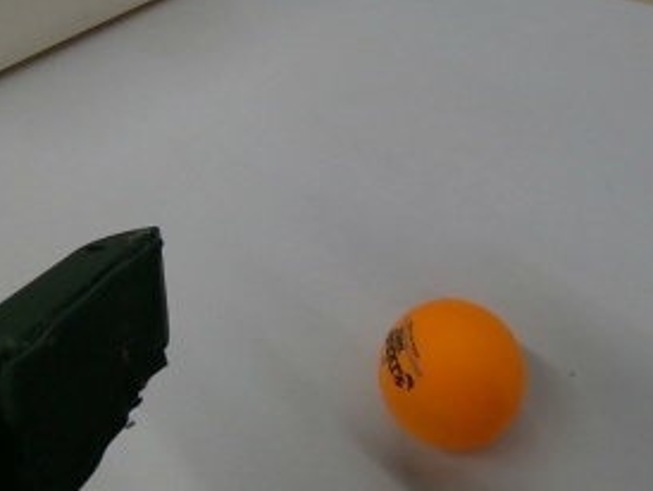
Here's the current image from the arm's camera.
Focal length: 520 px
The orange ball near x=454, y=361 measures 3.7 centimetres across.
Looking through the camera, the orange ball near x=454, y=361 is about 12.8 centimetres away.
